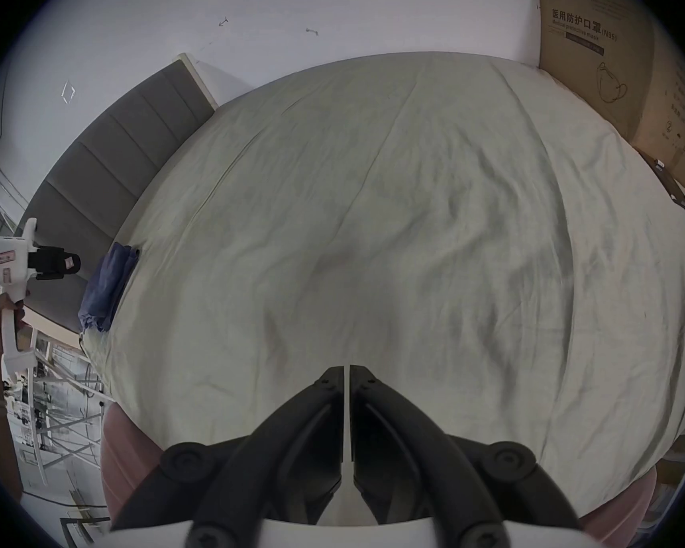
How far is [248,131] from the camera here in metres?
0.418

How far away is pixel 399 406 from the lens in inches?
2.64

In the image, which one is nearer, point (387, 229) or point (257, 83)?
point (387, 229)

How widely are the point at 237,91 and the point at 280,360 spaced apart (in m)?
1.205

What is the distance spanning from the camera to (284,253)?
216mm

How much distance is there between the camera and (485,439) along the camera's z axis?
0.336 feet

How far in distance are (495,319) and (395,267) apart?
0.088 m

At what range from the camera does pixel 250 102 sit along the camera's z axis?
1.935 ft

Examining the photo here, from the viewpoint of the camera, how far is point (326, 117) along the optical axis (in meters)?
0.340

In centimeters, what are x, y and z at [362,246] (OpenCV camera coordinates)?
(1.7, -2.4, 19.5)

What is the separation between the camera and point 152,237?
1.106ft

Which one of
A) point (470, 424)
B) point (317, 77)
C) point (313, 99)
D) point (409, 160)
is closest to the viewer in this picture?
point (470, 424)

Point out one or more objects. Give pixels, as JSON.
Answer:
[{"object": "cardboard box", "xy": [609, 44]}, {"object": "shirt", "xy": [108, 288]}]

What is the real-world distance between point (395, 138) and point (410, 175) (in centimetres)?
8.2

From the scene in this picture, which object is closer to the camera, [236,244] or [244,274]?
[244,274]

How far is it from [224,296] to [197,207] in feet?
0.682

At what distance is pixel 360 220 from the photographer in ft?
0.686

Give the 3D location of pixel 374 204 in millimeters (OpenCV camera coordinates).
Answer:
(31, -68, 213)
